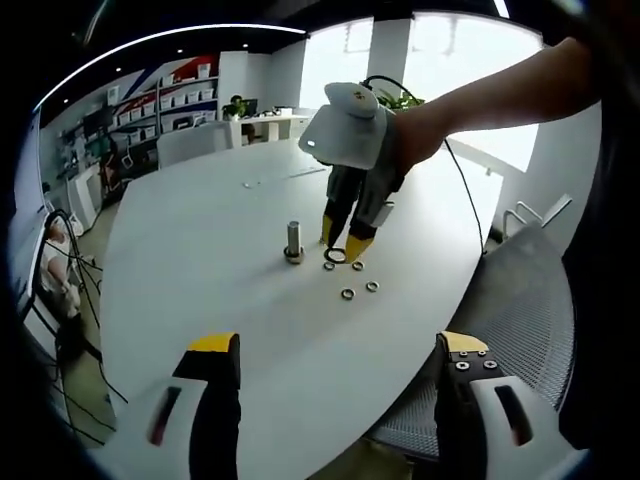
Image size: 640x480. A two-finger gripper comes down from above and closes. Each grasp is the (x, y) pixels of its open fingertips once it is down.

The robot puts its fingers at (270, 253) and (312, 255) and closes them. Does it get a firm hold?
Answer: No

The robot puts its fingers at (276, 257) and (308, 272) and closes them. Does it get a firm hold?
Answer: No

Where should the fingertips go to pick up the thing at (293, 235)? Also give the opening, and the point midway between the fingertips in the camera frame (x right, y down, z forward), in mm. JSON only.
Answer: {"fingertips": [[280, 235], [306, 248]], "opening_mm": 54, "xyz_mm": [-62, -5, 327]}

